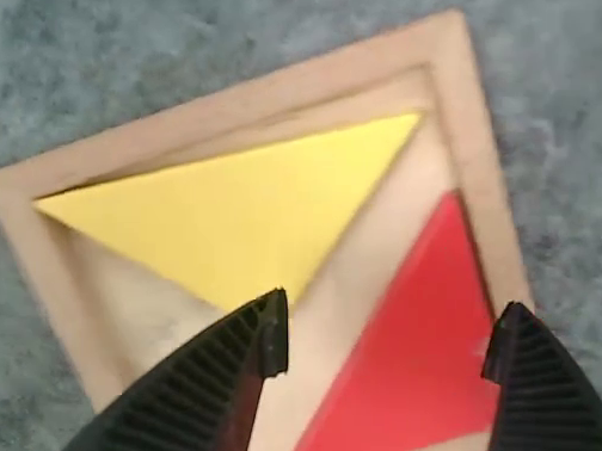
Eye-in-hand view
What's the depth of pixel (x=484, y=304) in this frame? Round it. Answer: 6 inches
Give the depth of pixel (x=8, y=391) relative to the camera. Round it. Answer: 6 inches
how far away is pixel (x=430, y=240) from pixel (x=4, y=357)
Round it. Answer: 5 inches
